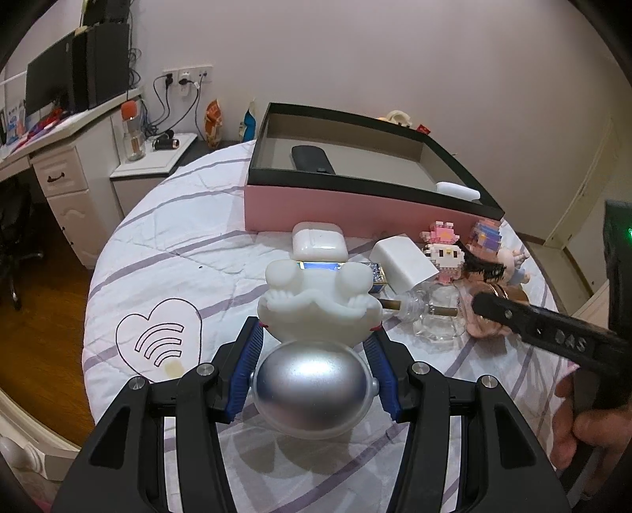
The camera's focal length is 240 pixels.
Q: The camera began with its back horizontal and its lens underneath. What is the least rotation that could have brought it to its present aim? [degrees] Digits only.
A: 44
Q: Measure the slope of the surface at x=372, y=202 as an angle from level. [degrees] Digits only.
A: 83
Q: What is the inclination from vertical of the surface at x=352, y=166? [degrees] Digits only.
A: 90
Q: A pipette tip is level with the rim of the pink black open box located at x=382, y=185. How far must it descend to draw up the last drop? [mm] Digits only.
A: 52
